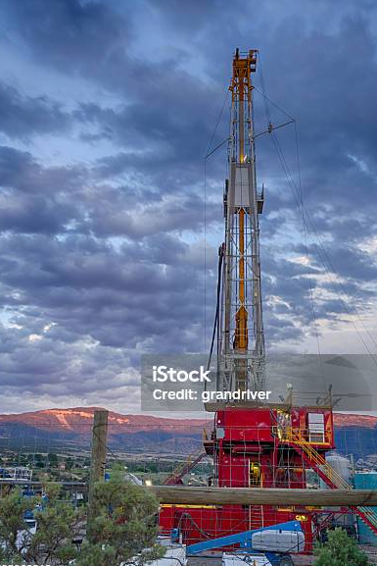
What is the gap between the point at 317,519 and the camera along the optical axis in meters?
19.6

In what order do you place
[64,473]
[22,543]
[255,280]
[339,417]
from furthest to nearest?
[255,280]
[339,417]
[64,473]
[22,543]

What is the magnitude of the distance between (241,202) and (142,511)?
70.8 ft

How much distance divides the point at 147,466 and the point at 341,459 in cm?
1661

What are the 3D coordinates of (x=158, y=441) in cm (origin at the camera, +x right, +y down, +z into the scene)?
(-65, 339, 1110)

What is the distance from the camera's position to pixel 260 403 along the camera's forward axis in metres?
21.2

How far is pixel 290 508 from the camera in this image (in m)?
15.9

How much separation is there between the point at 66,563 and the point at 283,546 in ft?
26.8

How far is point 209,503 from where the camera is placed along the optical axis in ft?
19.1

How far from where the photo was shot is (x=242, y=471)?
18.7m

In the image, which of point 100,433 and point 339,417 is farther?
point 339,417

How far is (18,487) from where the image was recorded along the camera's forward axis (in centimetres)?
579

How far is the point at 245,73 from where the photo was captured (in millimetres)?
28904

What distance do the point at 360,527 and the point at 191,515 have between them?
772cm

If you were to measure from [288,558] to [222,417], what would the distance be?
7336 millimetres

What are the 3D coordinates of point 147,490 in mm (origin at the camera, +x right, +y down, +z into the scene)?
(-454, 2293, 5747)

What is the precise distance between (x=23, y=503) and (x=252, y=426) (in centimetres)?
1373

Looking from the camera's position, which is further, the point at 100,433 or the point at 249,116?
the point at 249,116

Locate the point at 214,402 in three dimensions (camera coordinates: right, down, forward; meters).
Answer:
(1.03, 4.64, 20.19)

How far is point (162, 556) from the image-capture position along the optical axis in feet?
18.7

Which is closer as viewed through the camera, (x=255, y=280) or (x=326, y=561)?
(x=326, y=561)

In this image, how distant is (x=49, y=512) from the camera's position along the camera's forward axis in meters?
5.57

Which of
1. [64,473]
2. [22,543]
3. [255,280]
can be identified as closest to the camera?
[22,543]
